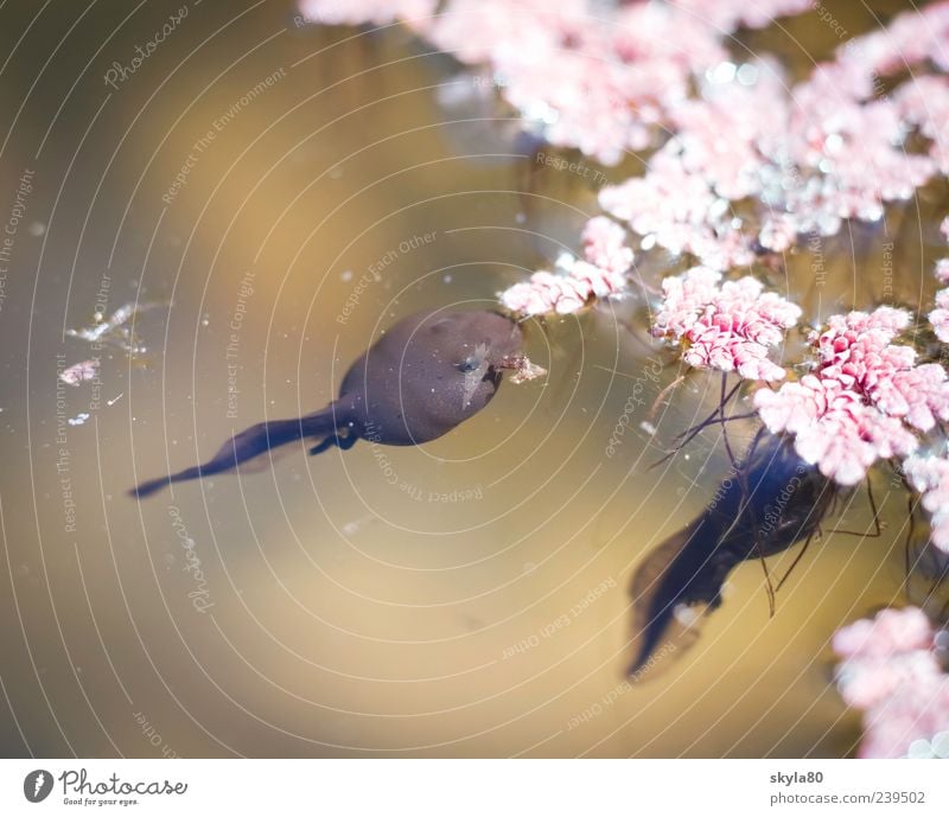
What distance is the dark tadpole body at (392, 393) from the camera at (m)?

0.10

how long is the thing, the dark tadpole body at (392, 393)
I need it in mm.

38

